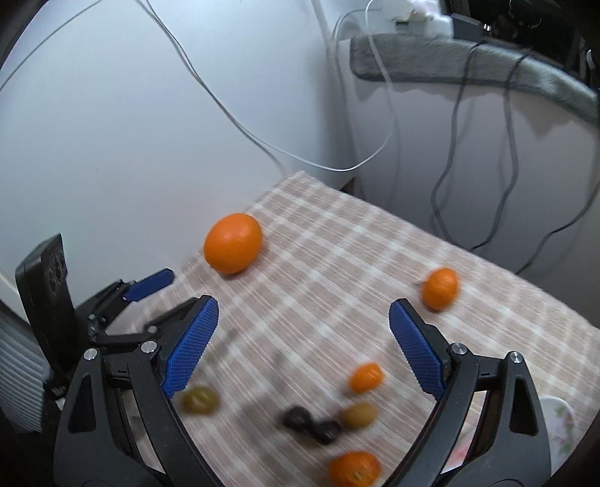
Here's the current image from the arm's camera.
**Question:** How far away from the viewer does the spot at [291, 175] sit in mm?
**Answer:** Around 365 mm

**Question:** Give me the depth of the spot at [137, 98]. (Unit: mm)
**Answer:** Around 174 mm

**Question:** Taking the spot at [357, 247] as the closer one, how much farther is the spot at [495, 243] in mm?
**Answer:** Around 87 mm

**Question:** What's the z-distance of the spot at [446, 301] from the camera in mm?
**Answer:** Around 164 mm

**Question:** depth from camera for the spot at [462, 339]
(Unit: mm)
**Answer:** Around 152 mm

**Question:** Find out if the spot at [221, 254] is farther than 380 mm from the camera
**Answer:** No

**Question:** What's the length of the vector from the spot at [495, 243] to the spot at [462, 339] in mm?
**Answer:** Around 309 mm

**Question:** Between the spot at [221, 254] and the spot at [446, 301], how far is it in mm?
**Answer:** Around 227 mm

